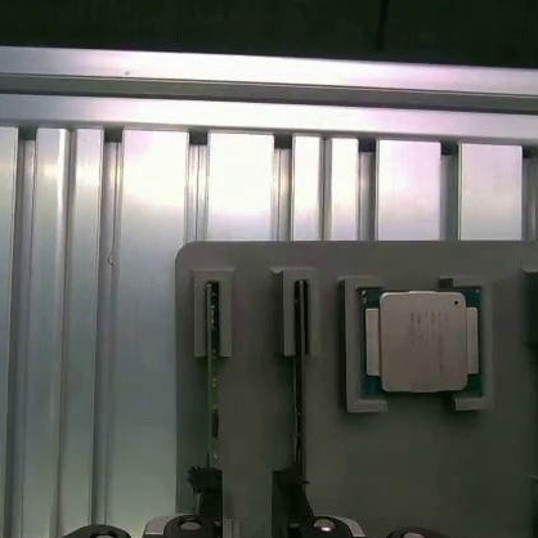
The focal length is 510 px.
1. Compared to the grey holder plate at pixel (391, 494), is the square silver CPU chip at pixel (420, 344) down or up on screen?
Up.
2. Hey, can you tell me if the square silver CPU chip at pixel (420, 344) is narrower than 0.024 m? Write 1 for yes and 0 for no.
0
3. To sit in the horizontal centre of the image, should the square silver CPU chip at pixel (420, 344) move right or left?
Left.
